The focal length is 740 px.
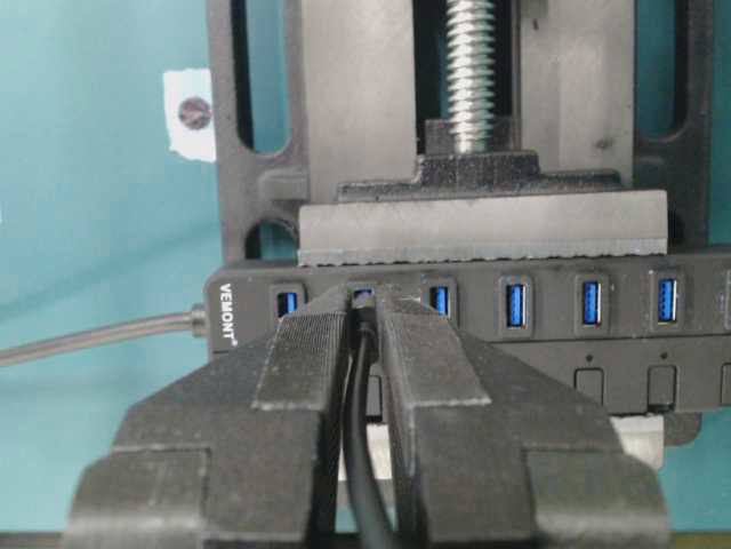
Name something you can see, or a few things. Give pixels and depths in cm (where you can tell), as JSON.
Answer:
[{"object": "USB", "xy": [362, 318]}, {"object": "fixed hub", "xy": [548, 342], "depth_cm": 20.5}]

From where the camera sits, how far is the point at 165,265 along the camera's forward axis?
0.852 feet

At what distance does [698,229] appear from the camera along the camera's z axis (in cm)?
24.5

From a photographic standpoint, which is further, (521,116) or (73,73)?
(73,73)

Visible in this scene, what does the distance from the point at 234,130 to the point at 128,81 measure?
4.1 centimetres

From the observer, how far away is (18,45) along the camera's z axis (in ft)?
0.814

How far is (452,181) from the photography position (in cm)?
20.5

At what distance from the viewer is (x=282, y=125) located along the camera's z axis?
25.2 cm

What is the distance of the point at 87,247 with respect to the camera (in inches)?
10.21

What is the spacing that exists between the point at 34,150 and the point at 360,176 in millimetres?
116

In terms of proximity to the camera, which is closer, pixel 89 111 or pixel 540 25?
pixel 540 25

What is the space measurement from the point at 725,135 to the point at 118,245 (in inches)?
8.29

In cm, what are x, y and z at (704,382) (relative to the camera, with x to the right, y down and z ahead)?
(9.6, 2.7, 20.7)

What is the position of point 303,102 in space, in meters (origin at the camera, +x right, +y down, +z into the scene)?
(-0.018, -0.058, 0.235)

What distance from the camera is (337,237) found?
0.666 feet

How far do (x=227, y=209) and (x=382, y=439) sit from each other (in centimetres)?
9.4

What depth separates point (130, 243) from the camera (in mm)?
259

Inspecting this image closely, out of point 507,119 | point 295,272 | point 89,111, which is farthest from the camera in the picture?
point 89,111
